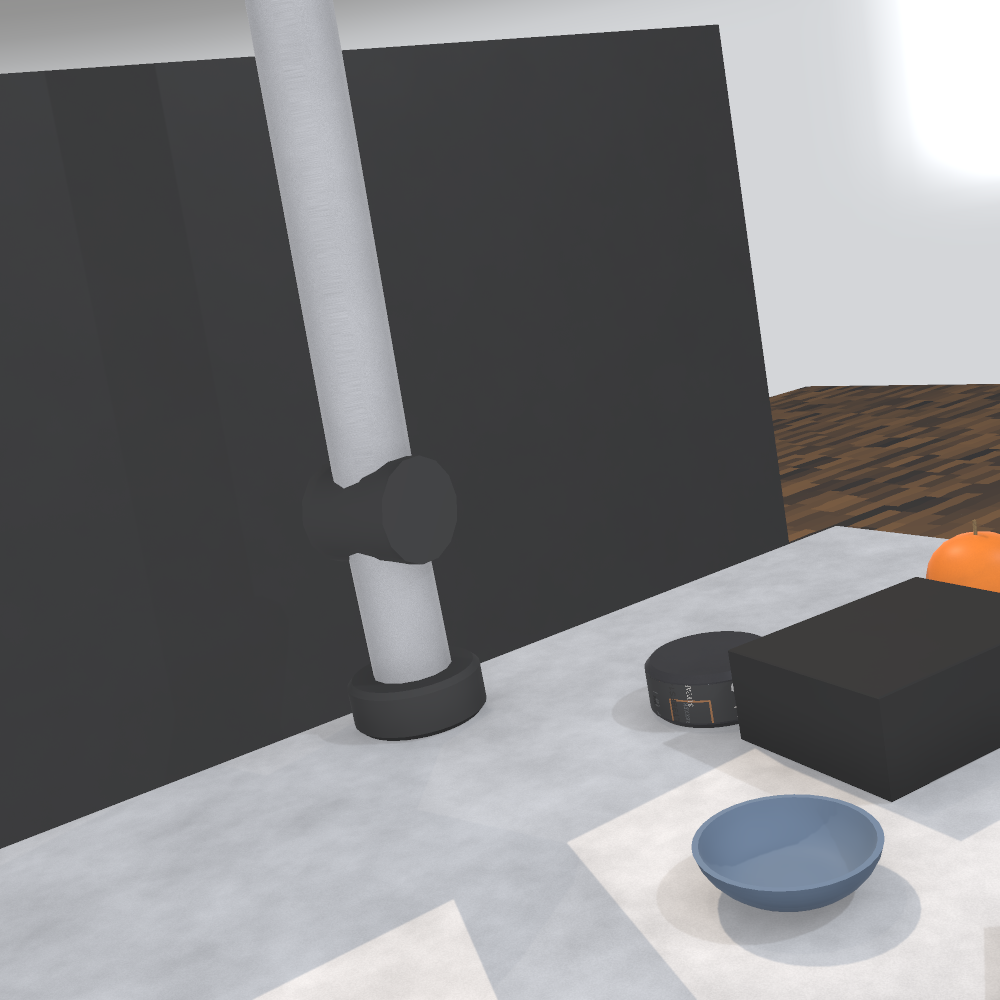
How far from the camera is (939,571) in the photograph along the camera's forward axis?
30.77 inches

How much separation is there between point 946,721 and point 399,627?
0.353 meters

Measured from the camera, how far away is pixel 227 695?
884 mm

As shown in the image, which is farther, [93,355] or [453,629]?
[453,629]

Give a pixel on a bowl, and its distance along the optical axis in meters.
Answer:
(789, 851), 0.553 meters

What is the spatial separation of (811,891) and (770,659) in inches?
7.22

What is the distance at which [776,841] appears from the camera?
21.99 inches

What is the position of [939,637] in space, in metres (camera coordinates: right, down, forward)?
(0.242, 0.076, 0.639)

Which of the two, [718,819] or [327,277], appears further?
[327,277]

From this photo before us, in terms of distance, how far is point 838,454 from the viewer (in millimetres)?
4782

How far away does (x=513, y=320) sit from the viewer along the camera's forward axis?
99.4 centimetres

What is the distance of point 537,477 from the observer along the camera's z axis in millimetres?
1019

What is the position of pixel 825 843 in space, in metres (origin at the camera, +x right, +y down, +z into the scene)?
(0.154, 0.163, 0.549)

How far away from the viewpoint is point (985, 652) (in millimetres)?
610

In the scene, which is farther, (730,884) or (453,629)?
(453,629)

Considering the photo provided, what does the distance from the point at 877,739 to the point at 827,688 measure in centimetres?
3.7

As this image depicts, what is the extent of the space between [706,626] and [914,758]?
0.312 meters

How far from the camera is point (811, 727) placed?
0.629 m
